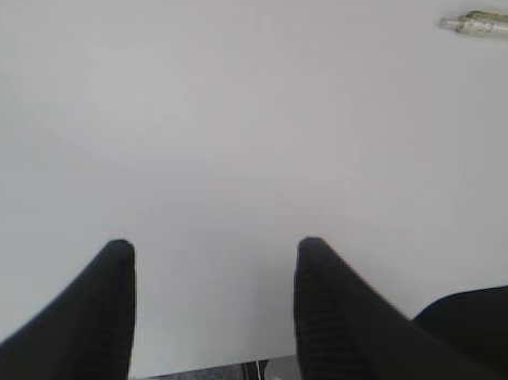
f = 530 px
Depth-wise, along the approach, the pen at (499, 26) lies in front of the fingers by 24.5 cm.
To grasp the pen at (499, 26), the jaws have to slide right.
